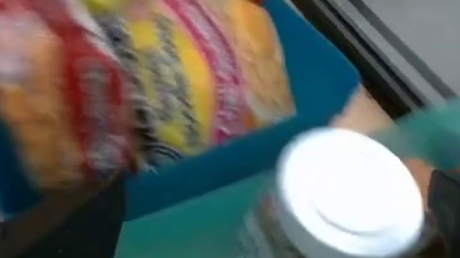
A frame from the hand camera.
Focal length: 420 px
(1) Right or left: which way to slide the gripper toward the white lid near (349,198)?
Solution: Right
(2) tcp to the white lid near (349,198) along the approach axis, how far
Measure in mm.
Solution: Approximately 13 mm
